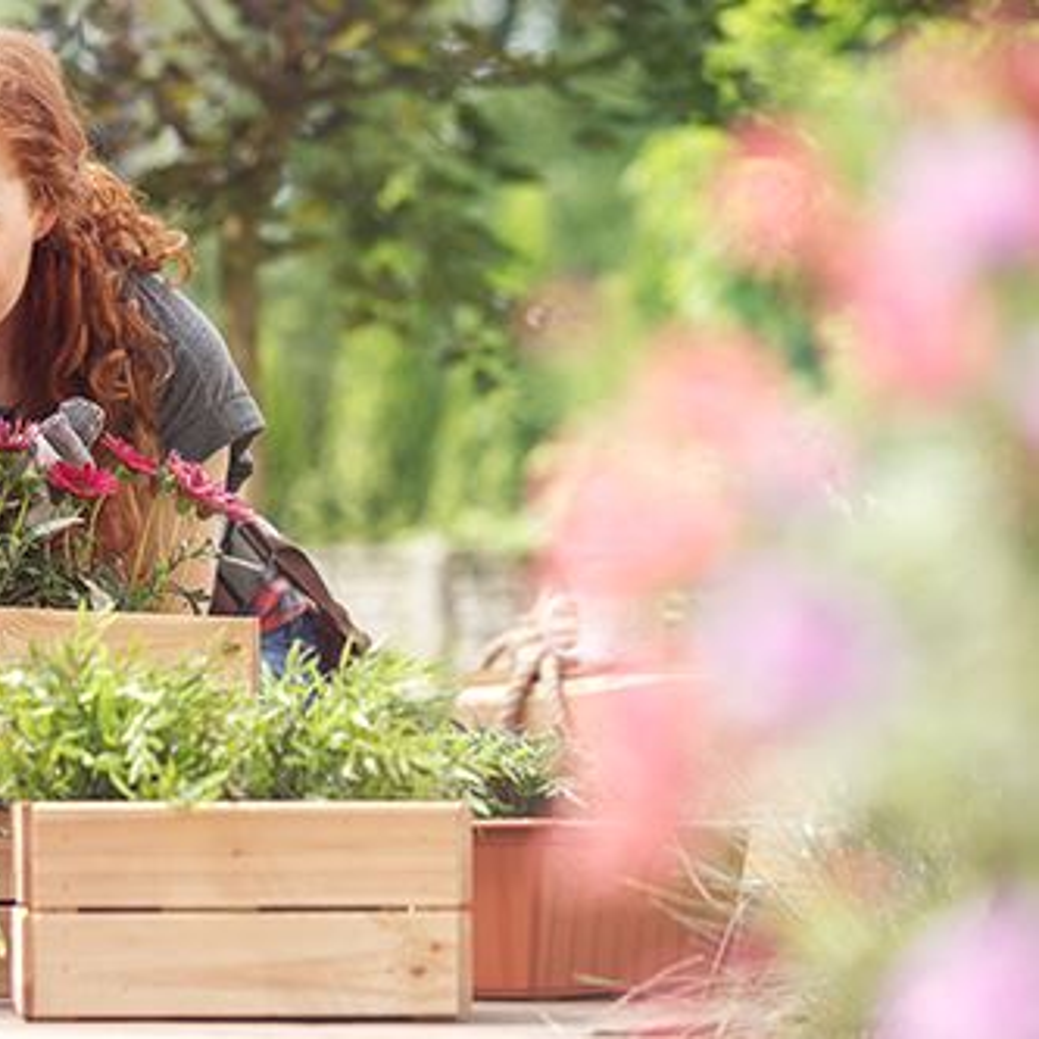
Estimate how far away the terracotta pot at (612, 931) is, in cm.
397.1
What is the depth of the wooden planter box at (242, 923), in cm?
327.7
